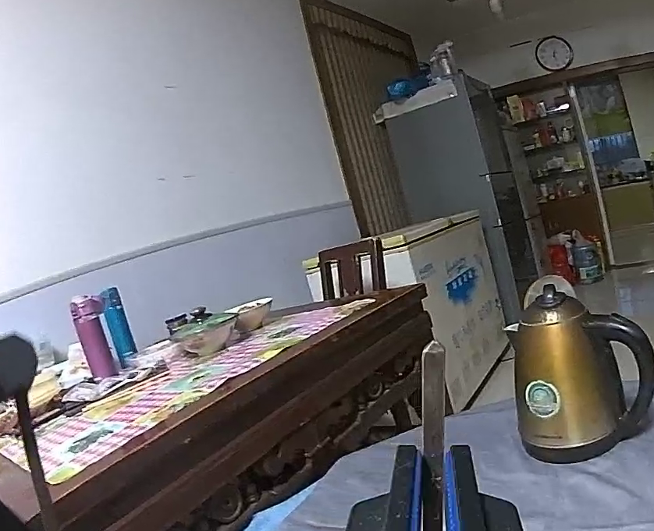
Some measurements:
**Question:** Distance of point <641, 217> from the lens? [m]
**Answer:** 4.055 meters

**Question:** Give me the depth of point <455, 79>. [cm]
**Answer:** 289.5 centimeters

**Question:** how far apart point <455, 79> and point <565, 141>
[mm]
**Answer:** 2012 millimeters

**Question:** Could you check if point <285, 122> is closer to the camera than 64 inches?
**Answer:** no

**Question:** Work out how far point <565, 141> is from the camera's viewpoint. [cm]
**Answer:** 423.0 centimeters

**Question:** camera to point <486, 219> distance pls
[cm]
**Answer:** 295.4 centimeters

